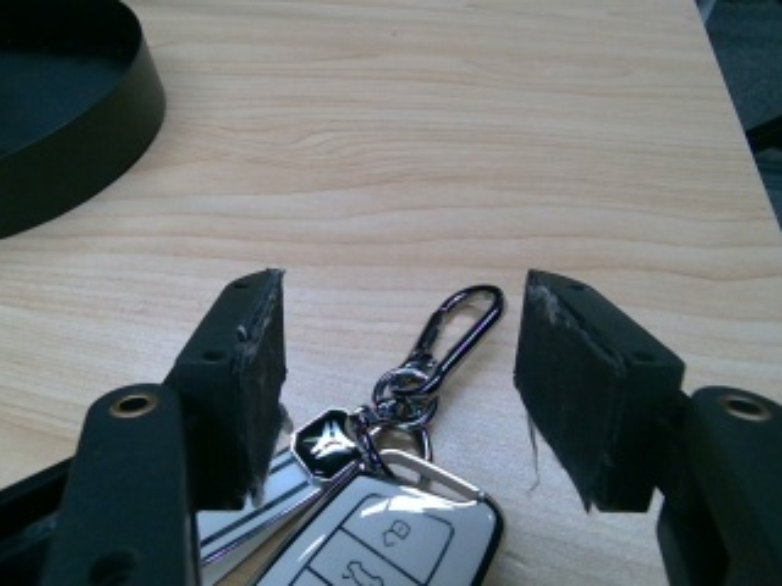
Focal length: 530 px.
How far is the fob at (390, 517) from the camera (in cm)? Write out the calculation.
Physical size ~ 4.3 cm
Edge pixels: (306, 517), (502, 517)
Apparent size = 502 - 306 = 196 px
Distance = focal length * physical size / apparent size = 530 * 4.3 / 196 = 11.6 cm
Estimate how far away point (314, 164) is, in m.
0.215
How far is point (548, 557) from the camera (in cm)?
12.1
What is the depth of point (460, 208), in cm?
19.5
